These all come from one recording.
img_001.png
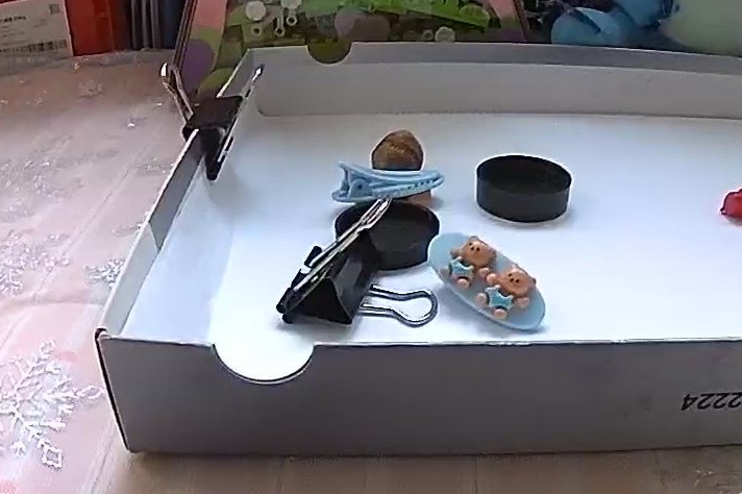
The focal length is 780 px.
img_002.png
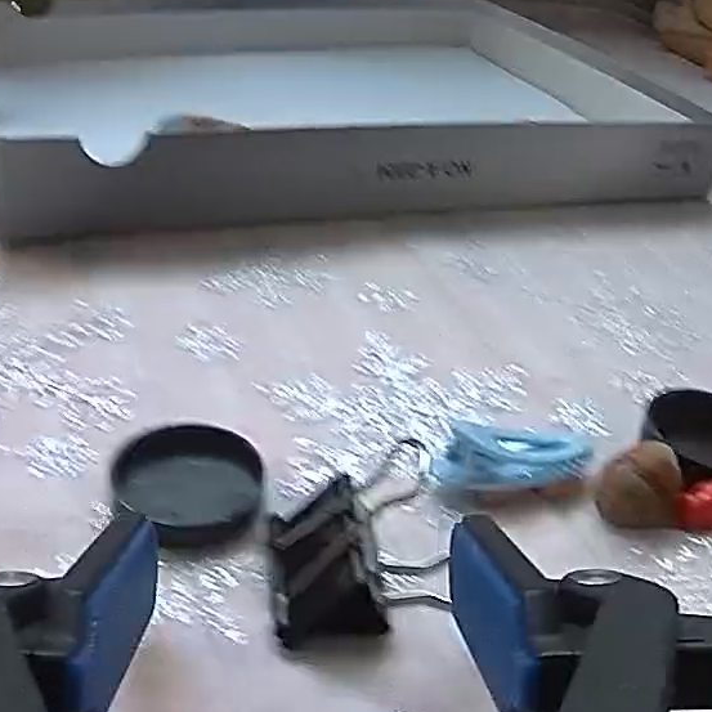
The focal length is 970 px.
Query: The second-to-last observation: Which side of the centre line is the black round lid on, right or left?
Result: right
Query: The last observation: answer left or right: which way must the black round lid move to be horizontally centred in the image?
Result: right
